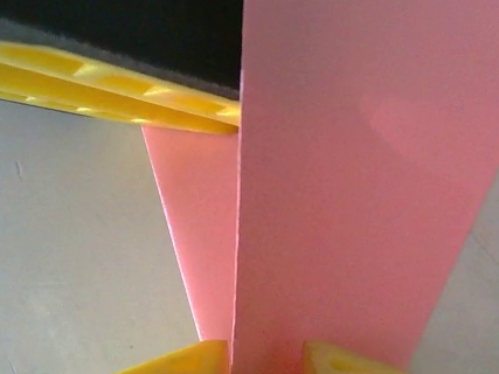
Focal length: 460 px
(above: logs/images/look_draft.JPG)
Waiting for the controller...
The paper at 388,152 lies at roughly 99 mm from the camera.
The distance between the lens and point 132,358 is 105 mm.
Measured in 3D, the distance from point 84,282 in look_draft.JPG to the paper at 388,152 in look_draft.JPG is 78 mm.
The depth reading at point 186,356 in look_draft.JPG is 82 mm.
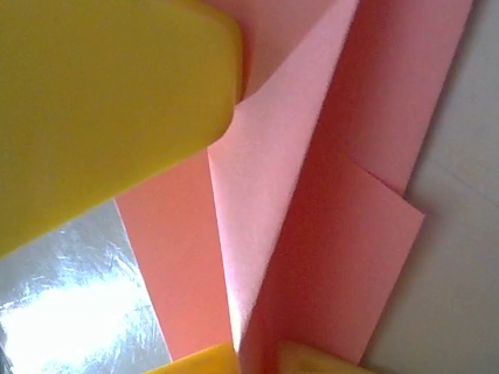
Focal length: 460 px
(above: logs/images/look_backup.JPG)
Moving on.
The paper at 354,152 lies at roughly 71 mm from the camera.
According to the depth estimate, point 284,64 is 76 mm from the camera.
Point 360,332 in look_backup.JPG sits 77 mm from the camera.
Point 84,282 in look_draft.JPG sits 112 mm from the camera.
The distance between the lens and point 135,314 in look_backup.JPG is 145 mm.
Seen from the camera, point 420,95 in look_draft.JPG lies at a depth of 100 mm.
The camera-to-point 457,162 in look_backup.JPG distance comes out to 61 mm.
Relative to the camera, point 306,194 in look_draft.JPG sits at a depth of 94 mm.
